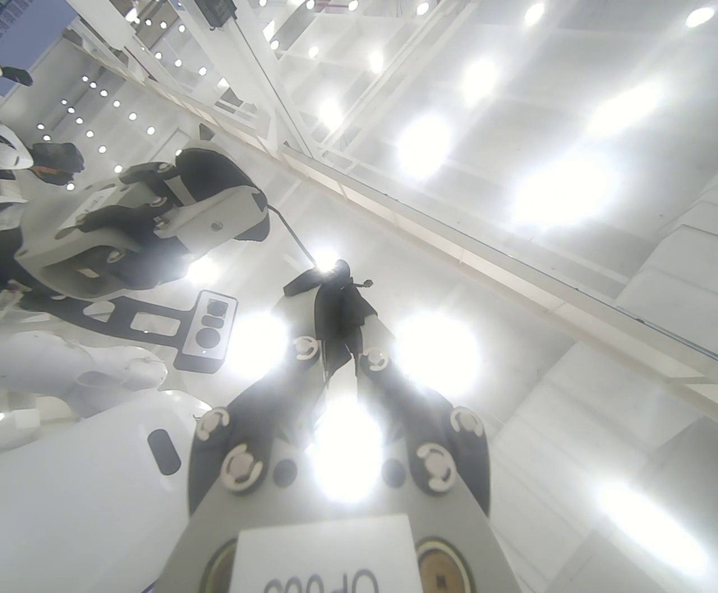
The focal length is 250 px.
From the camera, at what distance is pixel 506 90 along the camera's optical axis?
3.295 meters

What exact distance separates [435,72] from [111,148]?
662.0 centimetres

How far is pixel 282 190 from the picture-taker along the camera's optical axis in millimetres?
4632

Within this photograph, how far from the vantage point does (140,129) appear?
5404 millimetres

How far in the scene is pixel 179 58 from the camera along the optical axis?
498.1 centimetres

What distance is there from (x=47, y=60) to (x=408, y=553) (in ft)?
28.795

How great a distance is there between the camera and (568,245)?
8.603 feet

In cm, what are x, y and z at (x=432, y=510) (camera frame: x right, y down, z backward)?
(2.1, 5.2, -6.0)

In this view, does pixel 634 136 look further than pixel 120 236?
Yes

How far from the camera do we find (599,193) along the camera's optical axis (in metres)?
2.408

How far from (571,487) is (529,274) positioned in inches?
67.24

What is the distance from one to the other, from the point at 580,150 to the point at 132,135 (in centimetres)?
784.4

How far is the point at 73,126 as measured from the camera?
5.363 meters

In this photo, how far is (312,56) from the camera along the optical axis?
15.121 ft

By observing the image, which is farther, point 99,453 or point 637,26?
point 637,26

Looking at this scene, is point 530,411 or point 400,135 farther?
point 400,135

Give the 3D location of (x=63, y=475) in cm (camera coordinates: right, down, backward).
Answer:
(-30.7, 19.7, -27.2)

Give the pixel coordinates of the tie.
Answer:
[295, 235]
